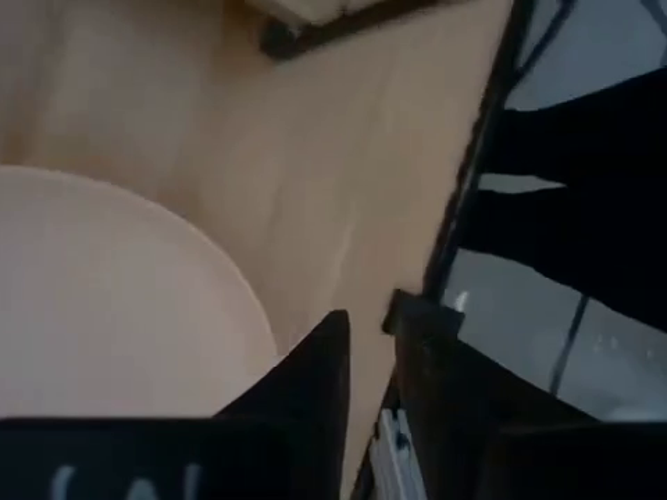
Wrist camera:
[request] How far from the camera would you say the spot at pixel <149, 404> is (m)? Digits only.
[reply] 0.190
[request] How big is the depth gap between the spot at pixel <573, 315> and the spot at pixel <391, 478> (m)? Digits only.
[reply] 1.059
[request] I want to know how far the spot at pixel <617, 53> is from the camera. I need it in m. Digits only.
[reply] 1.253
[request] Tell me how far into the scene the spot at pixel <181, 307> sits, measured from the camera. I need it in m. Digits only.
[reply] 0.189
